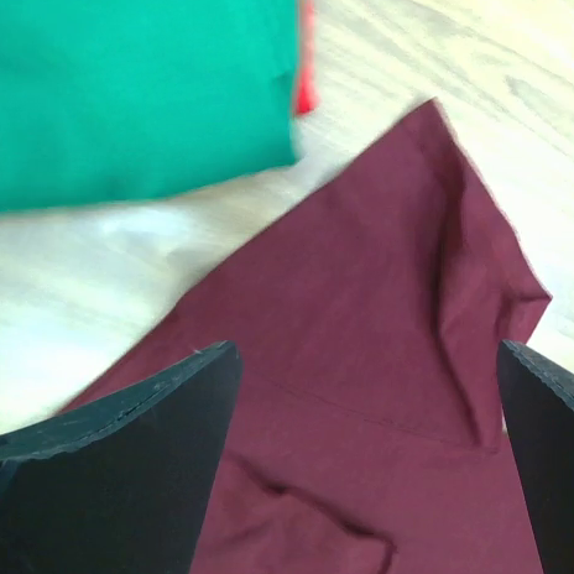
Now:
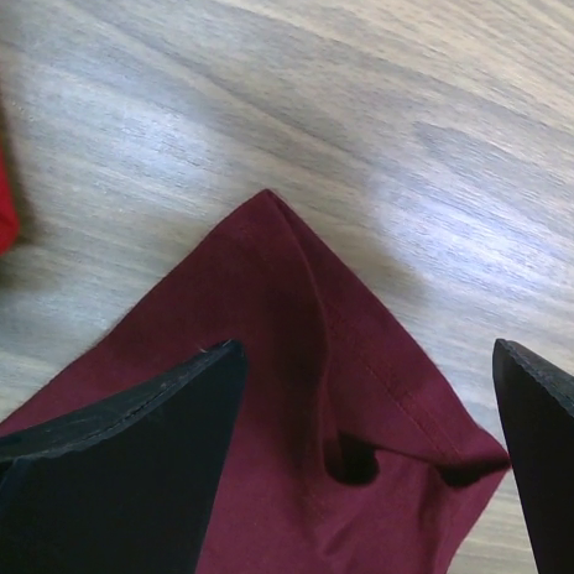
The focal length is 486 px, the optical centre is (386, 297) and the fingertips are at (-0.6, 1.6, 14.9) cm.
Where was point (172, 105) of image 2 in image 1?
[385, 51]
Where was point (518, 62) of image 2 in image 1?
[559, 46]
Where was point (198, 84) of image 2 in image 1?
[399, 40]
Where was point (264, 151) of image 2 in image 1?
[428, 81]
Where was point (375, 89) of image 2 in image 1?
[485, 54]
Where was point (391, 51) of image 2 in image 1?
[494, 34]
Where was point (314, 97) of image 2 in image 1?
[455, 54]
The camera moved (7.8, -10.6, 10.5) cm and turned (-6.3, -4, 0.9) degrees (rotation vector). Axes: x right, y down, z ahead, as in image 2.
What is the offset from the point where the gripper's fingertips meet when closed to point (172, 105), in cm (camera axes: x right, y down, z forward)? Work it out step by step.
Match in image 1: (385, 51)
Lens distortion: small
With the camera's turn undone = (385, 51) rotated by (6.3, 4, -0.9) degrees = (415, -21)
Parallax in x = 415 - 172 = 243 px
Pixels from centre = 415 - 386 = 29 px
Depth = (focal length · move right - pixels from centre · move ahead) / parallax = (486 · 7.8 - 29 · 10.5) / 243 = (3790.8 - 304.5) / 243 = 3486.3 / 243 = 14.3 cm
Right of the camera = (x - centre x) · depth / focal length = (172 - 386) · 14.3 / 486 = -6.3 cm
Down from the camera = (y - centre y) · depth / focal length = (105 - 297) · 14.3 / 486 = -5.6 cm
From the fingertips = (right, down, depth) - fingertips = (-6.3, -5.6, 14.3) - (-0.6, 1.6, 14.9) = (-5.7, -7.2, -0.6) cm
Between the fingers? no
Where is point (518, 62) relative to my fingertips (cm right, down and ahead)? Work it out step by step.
Match in image 1: (559, 46)
Lens distortion: small
With the camera's turn undone = (559, 46) rotated by (6.3, 4, -0.9) degrees = (607, -38)
Parallax in y = -38 - 62 = -100 px
Pixels from centre = -38 - 297 = -335 px
Depth = (focal length · move down - pixels from centre · move ahead) / parallax = (486 · (-10.6) - (-335) · 10.5) / (-100) = (-5151.6 - (-3517.5)) / (-100) = -1634.1 / (-100) = 16.3 cm
Right of the camera = (x - centre x) · depth / focal length = (518 - 386) · 16.3 / 486 = 4.4 cm
Down from the camera = (y - centre y) · depth / focal length = (62 - 297) · 16.3 / 486 = -7.9 cm
From the fingertips = (right, down, depth) - fingertips = (4.4, -7.9, 16.3) - (-0.6, 1.6, 14.9) = (5.0, -9.5, 1.4) cm
Between the fingers? no
